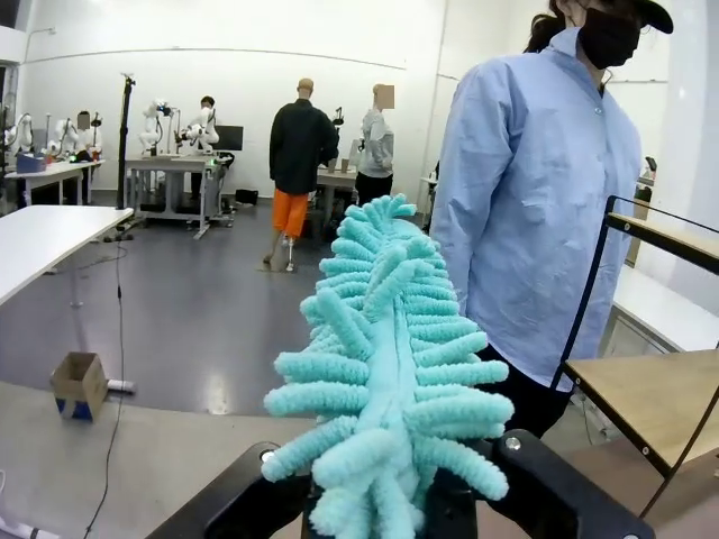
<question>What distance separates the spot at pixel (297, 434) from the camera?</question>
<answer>~6 ft</answer>
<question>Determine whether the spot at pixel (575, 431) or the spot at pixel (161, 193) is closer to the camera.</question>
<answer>The spot at pixel (575, 431)</answer>
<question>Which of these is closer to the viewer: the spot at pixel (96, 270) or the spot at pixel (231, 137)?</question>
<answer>The spot at pixel (96, 270)</answer>
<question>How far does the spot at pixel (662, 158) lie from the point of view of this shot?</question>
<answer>~5 ft</answer>
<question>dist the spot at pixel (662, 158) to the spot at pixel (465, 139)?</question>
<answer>~6 ft</answer>
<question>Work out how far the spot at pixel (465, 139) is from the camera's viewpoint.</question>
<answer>~2 ft</answer>
